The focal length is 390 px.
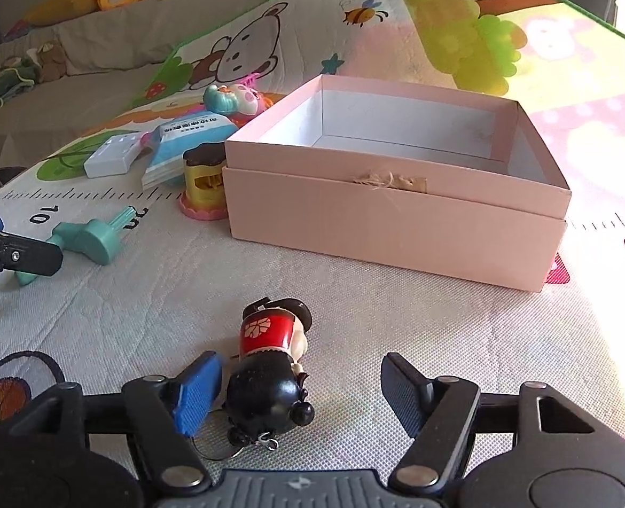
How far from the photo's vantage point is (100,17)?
1.286 m

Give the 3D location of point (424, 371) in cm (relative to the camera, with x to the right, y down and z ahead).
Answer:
(5.3, 5.4, 17.5)

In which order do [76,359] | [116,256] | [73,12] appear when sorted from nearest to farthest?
1. [76,359]
2. [116,256]
3. [73,12]

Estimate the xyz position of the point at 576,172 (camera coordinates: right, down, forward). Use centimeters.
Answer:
(25.8, -8.1, 32.1)

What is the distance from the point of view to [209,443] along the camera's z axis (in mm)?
146

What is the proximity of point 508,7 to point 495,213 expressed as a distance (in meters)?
0.473

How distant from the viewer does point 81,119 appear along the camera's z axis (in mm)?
863

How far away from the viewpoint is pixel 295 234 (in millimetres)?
247

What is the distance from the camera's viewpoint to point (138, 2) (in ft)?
4.092

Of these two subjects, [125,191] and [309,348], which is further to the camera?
[125,191]

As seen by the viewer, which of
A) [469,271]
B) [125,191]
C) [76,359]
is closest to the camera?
[76,359]

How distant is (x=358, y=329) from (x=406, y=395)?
0.324 feet

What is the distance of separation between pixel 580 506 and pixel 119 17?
1.785 metres

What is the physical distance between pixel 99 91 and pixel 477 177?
3.949ft

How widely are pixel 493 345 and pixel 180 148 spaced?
27.2 cm

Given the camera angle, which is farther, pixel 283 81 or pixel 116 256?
pixel 283 81

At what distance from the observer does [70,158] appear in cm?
40.7

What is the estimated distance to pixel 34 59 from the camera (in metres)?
1.304

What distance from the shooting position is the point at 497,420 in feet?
0.267

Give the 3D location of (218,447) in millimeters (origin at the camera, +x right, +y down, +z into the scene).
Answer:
(-38, 79, 146)

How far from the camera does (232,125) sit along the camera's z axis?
321 millimetres

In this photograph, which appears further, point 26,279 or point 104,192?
point 104,192

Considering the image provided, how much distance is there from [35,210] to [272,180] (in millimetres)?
249
